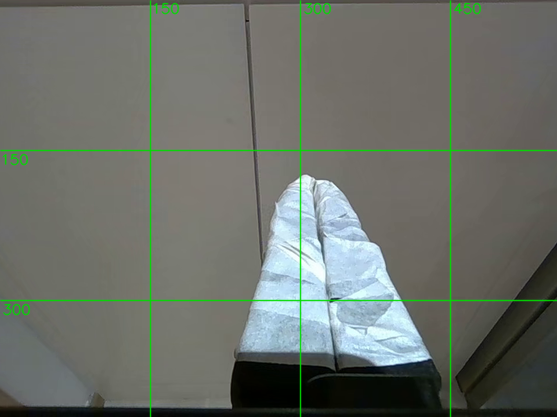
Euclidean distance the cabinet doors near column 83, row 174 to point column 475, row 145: 0.490 metres
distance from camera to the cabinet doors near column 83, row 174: 0.482 metres
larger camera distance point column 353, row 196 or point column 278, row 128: point column 353, row 196
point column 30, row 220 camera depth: 0.539 metres
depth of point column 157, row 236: 0.563 metres
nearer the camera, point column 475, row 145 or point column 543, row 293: point column 475, row 145
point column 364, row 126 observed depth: 0.433 metres
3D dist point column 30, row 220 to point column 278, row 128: 0.388 metres
